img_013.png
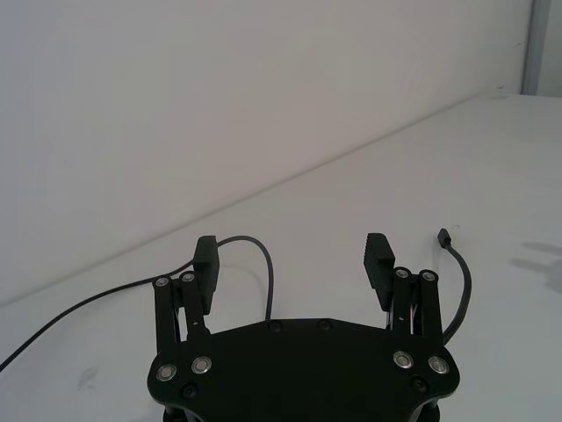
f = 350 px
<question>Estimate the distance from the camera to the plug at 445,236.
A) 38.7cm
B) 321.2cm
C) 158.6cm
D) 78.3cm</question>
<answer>A)</answer>
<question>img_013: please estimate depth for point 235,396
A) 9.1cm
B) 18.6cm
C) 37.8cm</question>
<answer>A)</answer>
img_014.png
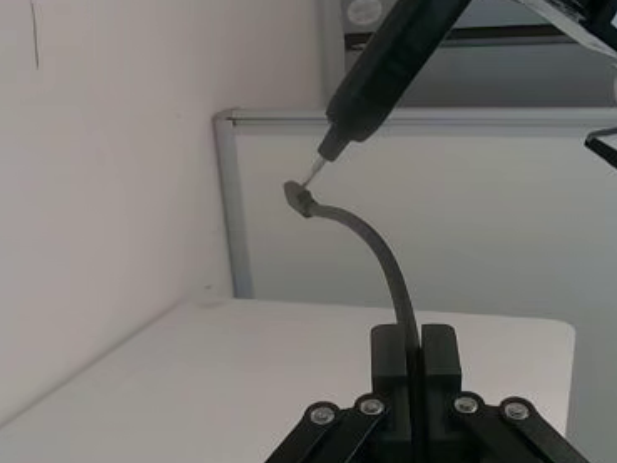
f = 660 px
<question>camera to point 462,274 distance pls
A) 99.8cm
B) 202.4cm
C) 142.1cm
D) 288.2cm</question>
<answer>A)</answer>
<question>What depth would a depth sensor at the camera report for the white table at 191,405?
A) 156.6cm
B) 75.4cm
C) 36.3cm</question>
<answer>B)</answer>
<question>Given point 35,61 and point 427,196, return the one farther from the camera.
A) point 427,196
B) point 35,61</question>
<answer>A)</answer>
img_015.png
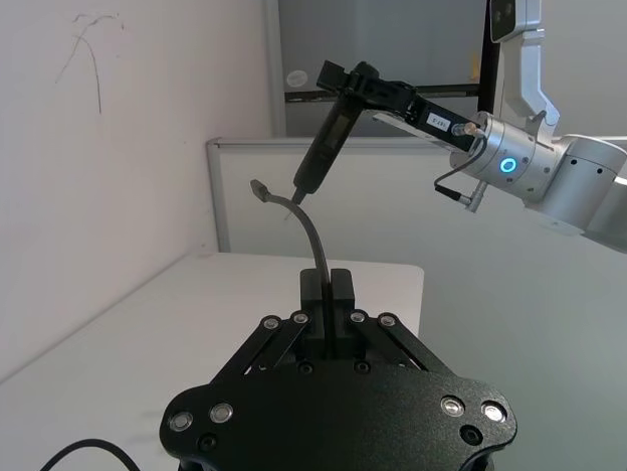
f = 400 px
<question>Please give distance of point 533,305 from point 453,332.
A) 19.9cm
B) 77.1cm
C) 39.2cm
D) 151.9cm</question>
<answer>A)</answer>
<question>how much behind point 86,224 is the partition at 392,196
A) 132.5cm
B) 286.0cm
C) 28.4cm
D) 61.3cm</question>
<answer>C)</answer>
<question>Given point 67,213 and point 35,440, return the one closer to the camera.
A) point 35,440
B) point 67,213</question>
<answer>A)</answer>
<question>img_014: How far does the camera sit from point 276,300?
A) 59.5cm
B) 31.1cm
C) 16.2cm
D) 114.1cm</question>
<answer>D)</answer>
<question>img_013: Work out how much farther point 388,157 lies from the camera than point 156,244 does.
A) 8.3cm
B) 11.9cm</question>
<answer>B)</answer>
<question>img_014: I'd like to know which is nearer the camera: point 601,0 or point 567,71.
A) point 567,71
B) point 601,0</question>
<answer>B)</answer>
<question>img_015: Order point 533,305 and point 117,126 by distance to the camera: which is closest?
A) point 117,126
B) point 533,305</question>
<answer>A)</answer>
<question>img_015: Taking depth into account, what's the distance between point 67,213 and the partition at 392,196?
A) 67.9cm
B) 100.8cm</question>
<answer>A)</answer>
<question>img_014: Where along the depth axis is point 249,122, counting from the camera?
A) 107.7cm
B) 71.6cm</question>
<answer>A)</answer>
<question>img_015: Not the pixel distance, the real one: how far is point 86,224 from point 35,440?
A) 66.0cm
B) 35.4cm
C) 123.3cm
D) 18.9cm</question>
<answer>B)</answer>
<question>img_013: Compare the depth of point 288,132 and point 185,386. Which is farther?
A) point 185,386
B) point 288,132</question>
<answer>B)</answer>
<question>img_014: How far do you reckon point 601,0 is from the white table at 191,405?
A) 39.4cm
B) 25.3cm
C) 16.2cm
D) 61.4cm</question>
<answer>D)</answer>
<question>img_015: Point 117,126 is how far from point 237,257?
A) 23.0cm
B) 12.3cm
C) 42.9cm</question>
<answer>C)</answer>
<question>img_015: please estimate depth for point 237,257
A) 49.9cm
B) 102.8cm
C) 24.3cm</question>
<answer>B)</answer>
